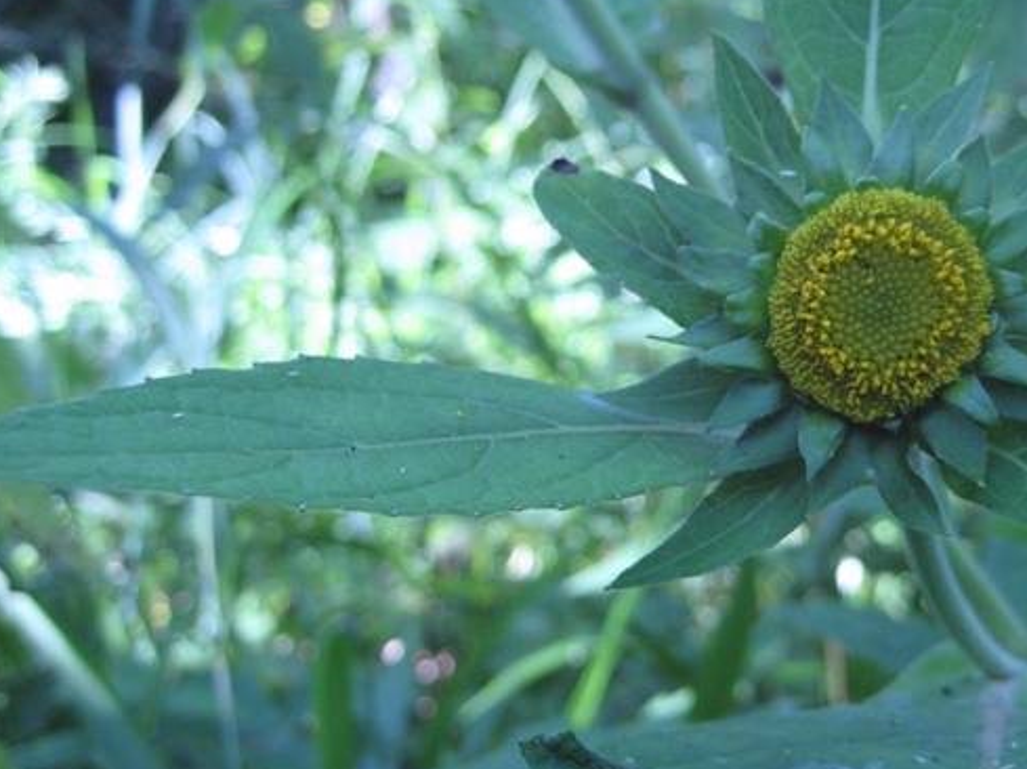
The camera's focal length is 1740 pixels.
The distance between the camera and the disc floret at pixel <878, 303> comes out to 20 cm.
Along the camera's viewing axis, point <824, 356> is 20 cm out.
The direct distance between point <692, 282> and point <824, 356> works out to 2 cm.
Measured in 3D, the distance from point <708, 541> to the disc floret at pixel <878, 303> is 3 cm.
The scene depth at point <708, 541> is 19 cm.
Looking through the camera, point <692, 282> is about 21 cm away.
